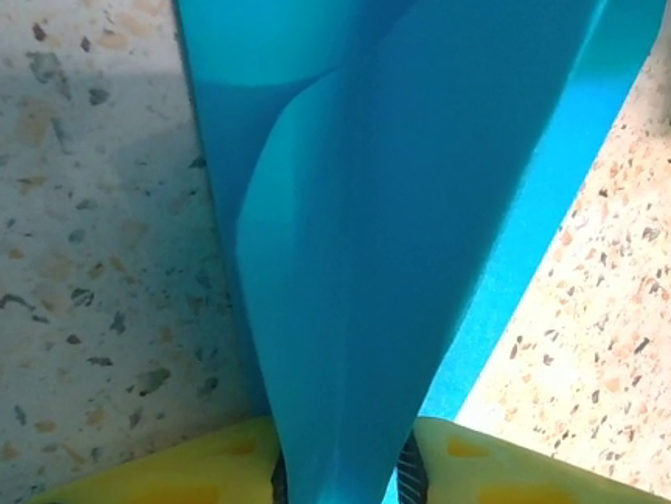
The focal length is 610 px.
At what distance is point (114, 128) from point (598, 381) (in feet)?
0.391

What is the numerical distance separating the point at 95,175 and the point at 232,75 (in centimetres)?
2.0

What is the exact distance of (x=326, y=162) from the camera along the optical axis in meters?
0.082

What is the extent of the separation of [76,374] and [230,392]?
2.2 centimetres

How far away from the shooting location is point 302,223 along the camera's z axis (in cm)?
8.2

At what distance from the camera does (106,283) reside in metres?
0.076

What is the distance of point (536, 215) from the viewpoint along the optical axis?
10.6cm

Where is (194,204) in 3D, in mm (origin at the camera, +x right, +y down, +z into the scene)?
(-18, -6, 79)

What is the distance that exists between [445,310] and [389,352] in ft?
0.038

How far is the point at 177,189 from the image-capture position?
0.077 meters

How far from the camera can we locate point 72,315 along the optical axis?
75 millimetres

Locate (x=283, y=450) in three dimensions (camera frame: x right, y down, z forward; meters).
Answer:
(-0.007, 0.025, 0.078)

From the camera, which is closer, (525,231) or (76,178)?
(76,178)

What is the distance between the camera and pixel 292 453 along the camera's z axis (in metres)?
0.080

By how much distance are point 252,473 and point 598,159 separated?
0.090 metres

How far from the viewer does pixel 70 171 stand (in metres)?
0.070

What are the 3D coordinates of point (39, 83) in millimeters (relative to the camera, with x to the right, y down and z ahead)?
(-33, -19, 66)

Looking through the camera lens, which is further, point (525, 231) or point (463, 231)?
point (525, 231)

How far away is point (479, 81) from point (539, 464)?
4.6 centimetres

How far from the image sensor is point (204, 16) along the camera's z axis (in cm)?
7.1

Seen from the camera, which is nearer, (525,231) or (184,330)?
(184,330)
